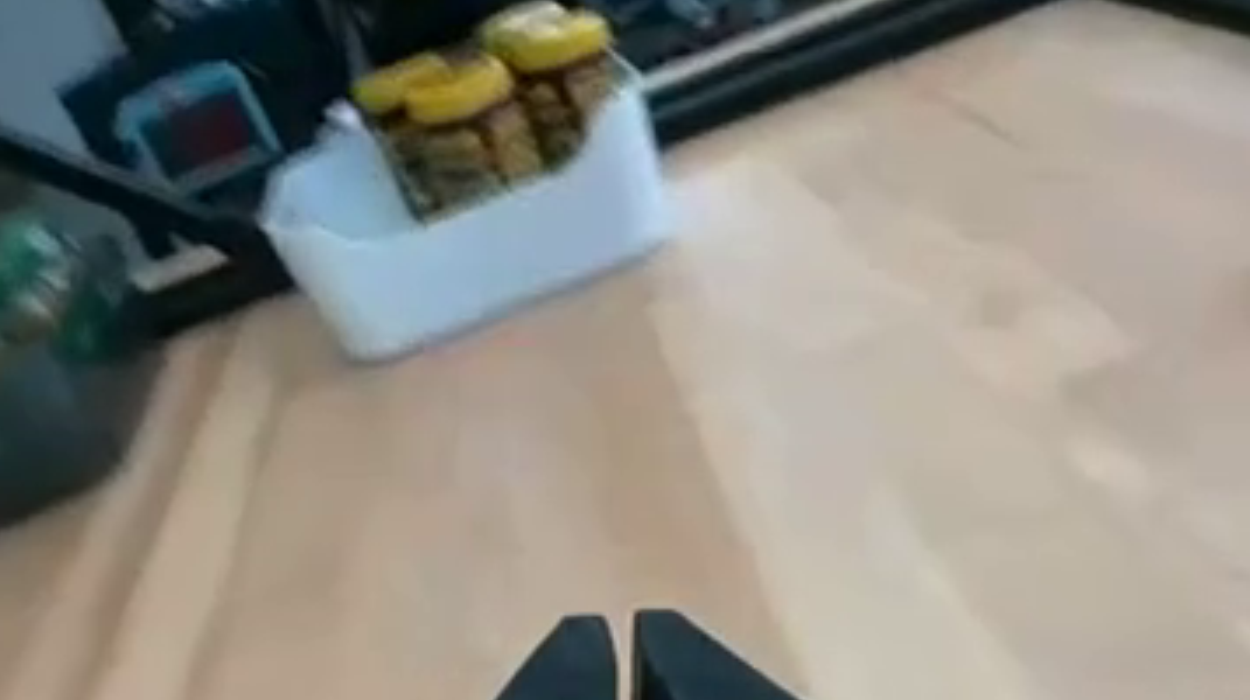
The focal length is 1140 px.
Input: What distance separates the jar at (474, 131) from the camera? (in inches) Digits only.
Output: 21
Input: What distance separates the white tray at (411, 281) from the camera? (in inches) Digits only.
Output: 22
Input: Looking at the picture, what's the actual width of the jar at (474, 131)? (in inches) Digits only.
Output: 2
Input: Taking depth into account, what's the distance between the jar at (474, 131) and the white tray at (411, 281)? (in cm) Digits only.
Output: 8
